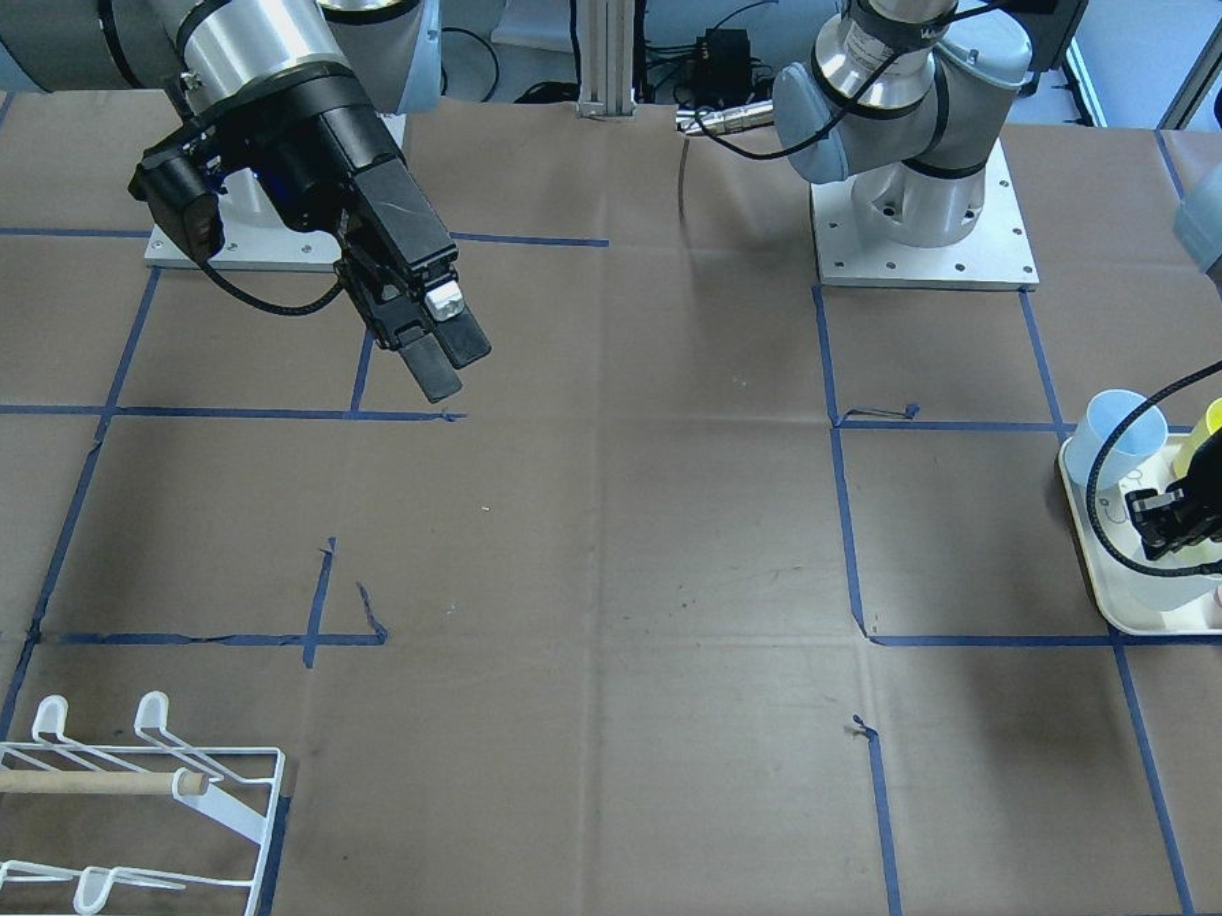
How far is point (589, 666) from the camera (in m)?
0.839
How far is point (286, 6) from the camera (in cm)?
48.8
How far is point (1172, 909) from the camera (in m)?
0.764
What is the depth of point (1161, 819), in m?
0.798
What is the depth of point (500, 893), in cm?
74.4
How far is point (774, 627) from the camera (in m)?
0.867
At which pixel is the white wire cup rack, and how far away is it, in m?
(152, 829), 0.762 m
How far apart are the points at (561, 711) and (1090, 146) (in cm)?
97.8
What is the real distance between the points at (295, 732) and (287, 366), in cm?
39.1
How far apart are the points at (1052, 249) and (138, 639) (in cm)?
104.9
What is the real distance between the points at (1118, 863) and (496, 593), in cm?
57.4
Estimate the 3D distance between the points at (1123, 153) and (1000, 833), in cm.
89.0
